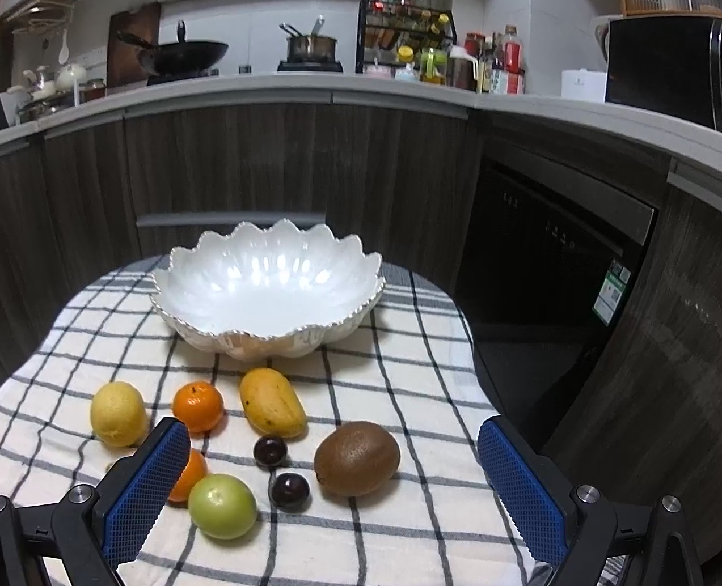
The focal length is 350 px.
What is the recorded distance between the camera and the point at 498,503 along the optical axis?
0.750 ft

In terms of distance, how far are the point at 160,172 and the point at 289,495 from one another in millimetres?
924

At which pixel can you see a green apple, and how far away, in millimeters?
[222,505], 174 millimeters

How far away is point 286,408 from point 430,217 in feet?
2.573

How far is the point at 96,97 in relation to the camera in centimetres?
98.4

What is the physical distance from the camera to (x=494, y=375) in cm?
75.6

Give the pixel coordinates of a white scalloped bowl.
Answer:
(266, 287)

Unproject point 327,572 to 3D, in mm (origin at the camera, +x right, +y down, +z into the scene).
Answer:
(-18, 183, 175)

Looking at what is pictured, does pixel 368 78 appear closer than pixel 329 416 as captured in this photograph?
No

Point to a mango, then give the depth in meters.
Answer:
(271,402), 0.272 meters

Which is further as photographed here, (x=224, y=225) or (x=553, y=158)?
(x=224, y=225)

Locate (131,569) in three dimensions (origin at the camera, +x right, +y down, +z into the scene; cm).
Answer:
(-15.3, 18.7, 14.1)

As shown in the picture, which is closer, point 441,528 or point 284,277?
point 441,528

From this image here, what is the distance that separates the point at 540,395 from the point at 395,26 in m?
1.193

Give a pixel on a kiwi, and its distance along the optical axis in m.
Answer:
(357, 457), 0.217 m

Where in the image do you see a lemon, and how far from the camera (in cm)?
[118, 413], 21.4 cm

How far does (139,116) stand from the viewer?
0.722m

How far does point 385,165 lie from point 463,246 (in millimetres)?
331

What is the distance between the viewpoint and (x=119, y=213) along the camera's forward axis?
0.854 metres

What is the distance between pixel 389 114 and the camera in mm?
799

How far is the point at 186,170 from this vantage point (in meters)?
0.824

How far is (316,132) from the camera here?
81.3cm
